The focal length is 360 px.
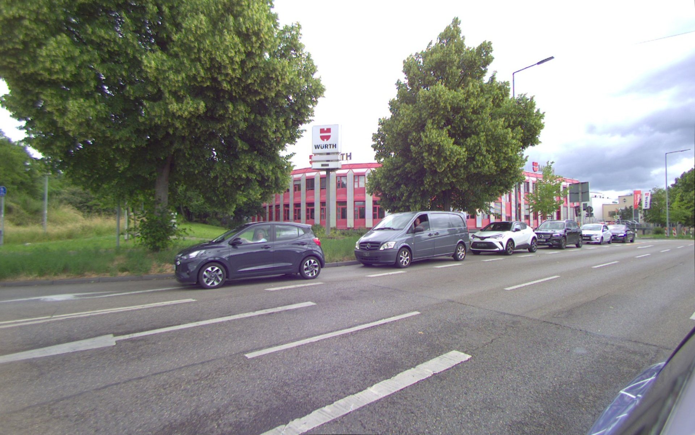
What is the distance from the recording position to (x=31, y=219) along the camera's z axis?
77.2ft

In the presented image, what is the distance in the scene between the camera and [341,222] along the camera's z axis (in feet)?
134

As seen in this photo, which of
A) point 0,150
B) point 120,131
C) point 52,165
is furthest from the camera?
point 0,150

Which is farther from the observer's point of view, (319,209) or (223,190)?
(319,209)

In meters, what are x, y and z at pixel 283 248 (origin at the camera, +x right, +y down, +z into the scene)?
(-1.47, 0.82, 8.85)

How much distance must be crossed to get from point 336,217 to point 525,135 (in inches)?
972

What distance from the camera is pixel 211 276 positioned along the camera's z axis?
7901 mm

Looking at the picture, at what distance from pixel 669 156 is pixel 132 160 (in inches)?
2466

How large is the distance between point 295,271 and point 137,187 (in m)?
6.79

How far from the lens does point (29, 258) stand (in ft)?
33.1

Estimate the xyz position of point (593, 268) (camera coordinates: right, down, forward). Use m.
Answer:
(7.71, 1.62, 11.08)

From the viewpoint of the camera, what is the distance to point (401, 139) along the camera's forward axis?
1914 centimetres

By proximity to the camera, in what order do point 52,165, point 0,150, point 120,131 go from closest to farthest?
1. point 120,131
2. point 52,165
3. point 0,150

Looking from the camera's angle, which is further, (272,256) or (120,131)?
(120,131)

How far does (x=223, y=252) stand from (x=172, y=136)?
14.6ft

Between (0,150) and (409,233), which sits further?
(0,150)

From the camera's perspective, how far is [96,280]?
373 inches

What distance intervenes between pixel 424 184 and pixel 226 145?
381 inches

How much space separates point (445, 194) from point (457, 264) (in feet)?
32.7

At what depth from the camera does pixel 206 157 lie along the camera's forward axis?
11376 millimetres

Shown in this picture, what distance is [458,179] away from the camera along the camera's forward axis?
17.7 metres

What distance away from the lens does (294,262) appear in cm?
899

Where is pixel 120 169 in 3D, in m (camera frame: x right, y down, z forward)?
(-7.82, -1.47, 12.66)
